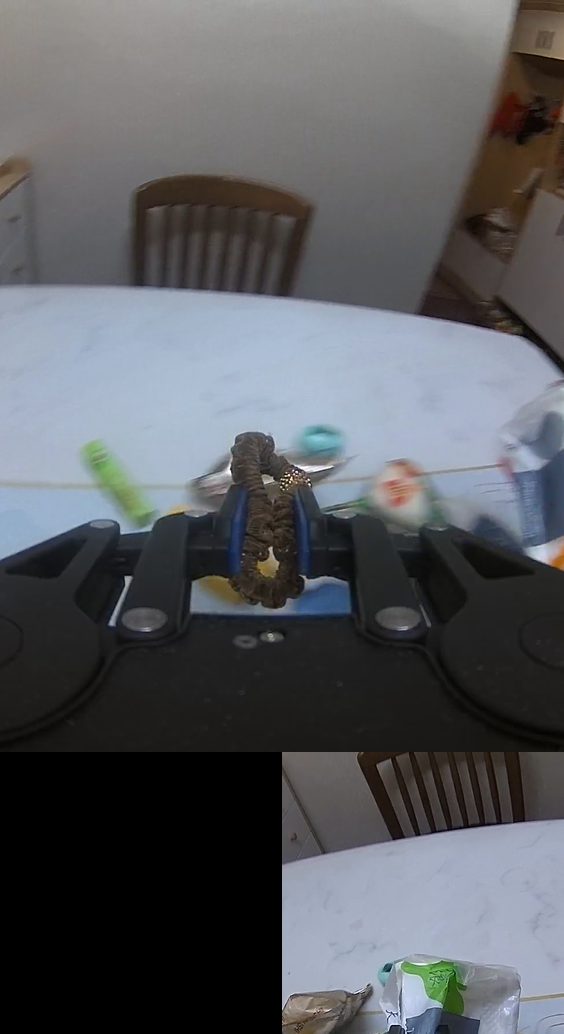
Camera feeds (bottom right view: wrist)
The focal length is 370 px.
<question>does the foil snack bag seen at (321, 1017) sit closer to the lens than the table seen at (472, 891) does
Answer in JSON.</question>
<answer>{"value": true}</answer>
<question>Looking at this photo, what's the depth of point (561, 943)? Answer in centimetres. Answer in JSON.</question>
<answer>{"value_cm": 37.4}</answer>
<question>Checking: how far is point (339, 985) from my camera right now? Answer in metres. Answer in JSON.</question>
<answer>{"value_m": 0.410}</answer>
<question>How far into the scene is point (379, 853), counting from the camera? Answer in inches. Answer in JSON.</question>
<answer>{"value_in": 23.1}</answer>
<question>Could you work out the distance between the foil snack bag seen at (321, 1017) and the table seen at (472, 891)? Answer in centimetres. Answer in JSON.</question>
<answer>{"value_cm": 24.2}</answer>
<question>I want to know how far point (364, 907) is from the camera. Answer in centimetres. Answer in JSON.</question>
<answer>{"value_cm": 50.0}</answer>
